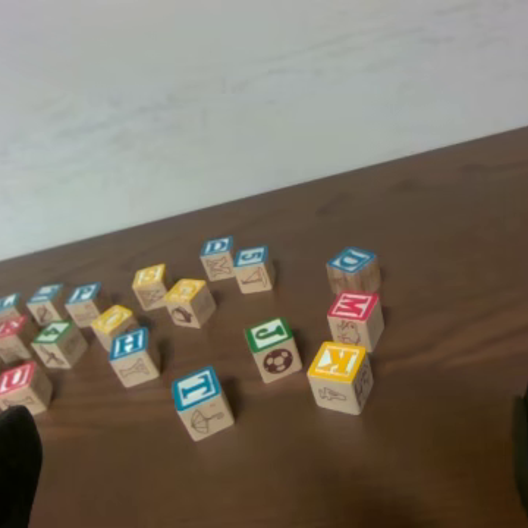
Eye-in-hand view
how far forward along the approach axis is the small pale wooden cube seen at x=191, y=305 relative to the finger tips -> ~28.1 cm
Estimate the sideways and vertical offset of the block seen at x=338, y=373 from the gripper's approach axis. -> Right by 4.4 cm; down by 11.1 cm
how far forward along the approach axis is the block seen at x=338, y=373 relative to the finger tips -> ~16.3 cm
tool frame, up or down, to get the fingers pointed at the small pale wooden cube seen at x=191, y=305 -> Down
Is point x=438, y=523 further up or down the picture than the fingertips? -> Down
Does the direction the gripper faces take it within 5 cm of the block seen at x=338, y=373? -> Nope
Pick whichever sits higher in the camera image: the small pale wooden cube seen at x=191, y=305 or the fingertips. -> The small pale wooden cube seen at x=191, y=305
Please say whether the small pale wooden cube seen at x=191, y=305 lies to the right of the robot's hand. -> Nope
